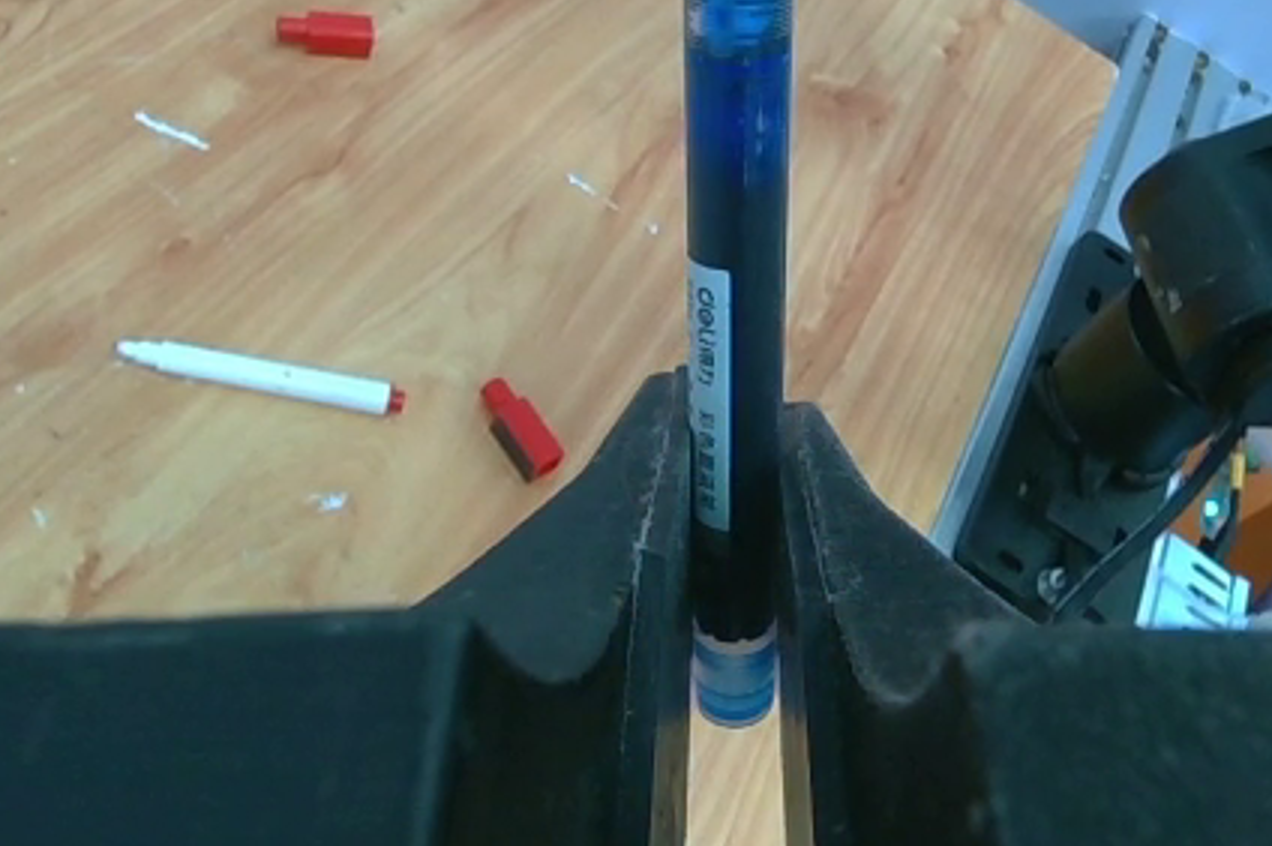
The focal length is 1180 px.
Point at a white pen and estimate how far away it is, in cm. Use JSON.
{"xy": [343, 391], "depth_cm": 35.6}
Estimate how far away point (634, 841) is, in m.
0.079
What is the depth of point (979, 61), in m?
0.601
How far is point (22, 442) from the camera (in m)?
0.318
